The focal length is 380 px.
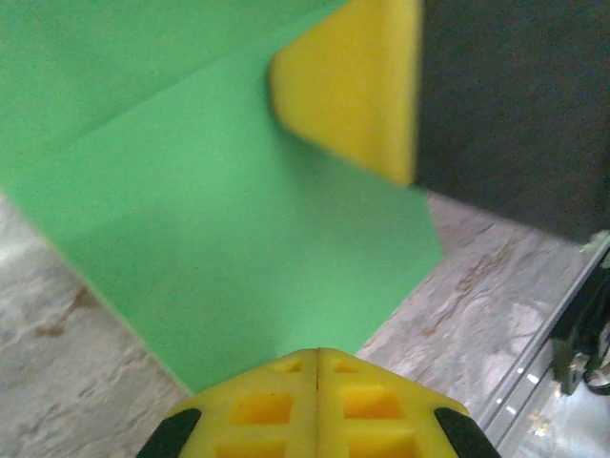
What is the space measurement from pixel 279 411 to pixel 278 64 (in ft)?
0.23

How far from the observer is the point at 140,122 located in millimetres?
73

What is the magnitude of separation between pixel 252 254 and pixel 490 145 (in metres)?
0.06

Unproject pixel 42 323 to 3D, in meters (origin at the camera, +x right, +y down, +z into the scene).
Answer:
(-0.050, 0.018, 0.070)

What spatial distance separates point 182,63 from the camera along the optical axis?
0.249ft

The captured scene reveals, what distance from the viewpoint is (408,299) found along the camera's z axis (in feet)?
0.46

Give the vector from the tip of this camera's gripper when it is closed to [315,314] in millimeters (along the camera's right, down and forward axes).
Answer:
(0, -10, 19)

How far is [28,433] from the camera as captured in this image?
72 millimetres

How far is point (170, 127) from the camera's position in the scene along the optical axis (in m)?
0.08

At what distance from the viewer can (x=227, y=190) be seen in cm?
8.7

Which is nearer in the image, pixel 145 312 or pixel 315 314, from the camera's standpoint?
pixel 145 312

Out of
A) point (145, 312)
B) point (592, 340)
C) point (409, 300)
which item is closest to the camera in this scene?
point (145, 312)

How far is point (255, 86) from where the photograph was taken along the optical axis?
0.09 metres

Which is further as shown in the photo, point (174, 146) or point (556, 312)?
point (556, 312)

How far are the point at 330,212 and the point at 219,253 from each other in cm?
3.5

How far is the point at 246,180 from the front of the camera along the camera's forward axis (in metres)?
0.09

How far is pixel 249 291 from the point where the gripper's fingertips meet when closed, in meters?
0.03

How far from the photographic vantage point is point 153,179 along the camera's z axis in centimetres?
7.7

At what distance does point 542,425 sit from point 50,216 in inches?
13.22

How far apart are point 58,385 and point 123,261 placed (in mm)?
27

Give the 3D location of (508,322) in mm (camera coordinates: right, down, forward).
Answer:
(109, 51, 203)

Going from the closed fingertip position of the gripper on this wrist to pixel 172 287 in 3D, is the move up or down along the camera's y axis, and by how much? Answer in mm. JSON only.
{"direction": "up", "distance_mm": 22}

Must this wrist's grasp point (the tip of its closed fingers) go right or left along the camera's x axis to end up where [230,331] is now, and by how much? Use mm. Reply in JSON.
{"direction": "left", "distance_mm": 22}

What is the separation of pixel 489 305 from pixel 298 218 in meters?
0.13

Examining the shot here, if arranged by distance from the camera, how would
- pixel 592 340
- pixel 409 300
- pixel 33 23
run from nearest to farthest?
pixel 33 23 → pixel 409 300 → pixel 592 340

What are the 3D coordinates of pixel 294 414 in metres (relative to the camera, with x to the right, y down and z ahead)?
(-0.002, 0.031, 0.062)

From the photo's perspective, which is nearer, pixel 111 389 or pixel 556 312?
pixel 111 389
